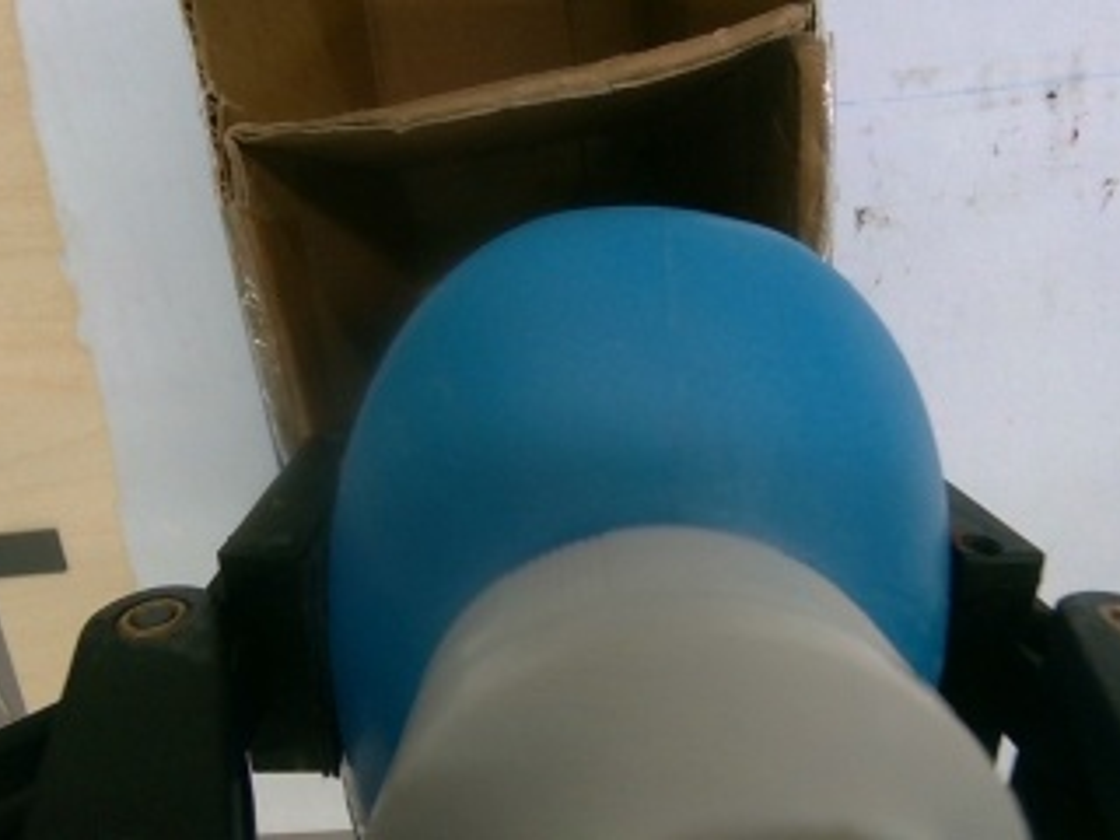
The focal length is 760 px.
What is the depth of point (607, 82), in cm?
12.4
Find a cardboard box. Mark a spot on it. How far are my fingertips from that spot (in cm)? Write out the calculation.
Where the fingertips would meet: at (587, 466), depth ~ 11.2 cm
Cardboard box: at (421, 120), depth ~ 13.0 cm
Ahead = object depth - fingertip depth = 13.0 - 11.2 = 1.8 cm
Right of the fingertips ~ -2.7 cm
Down from the fingertips ~ -5.8 cm
Total distance = sqrt(ahead**2 + right**2 + down**2) = sqrt(1.8**2 + (-2.7)**2 + (-5.8)**2) = 6.6 cm
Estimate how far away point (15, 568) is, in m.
0.355
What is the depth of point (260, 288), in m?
0.136
